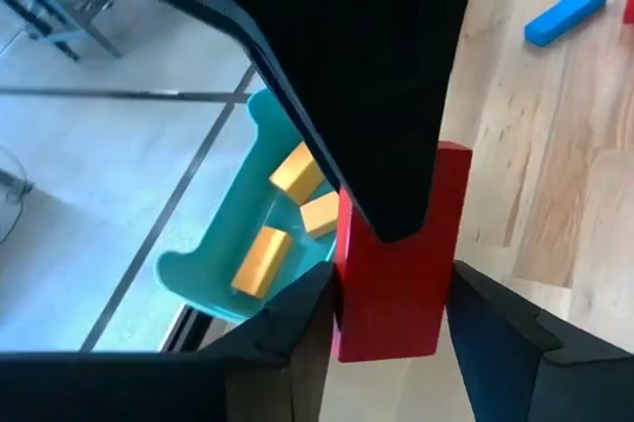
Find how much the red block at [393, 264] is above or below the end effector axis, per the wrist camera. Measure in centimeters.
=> Up: 1.3 centimeters.
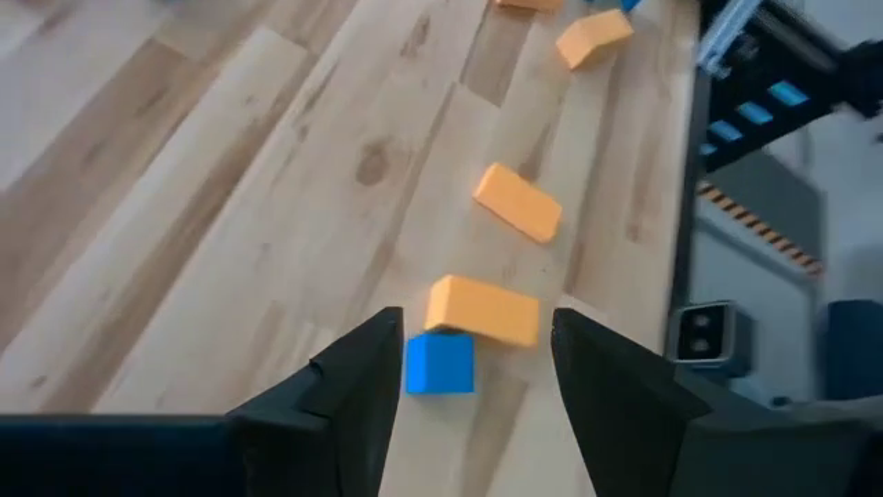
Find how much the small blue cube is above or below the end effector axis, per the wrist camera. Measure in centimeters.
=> Down: 8.2 centimeters.
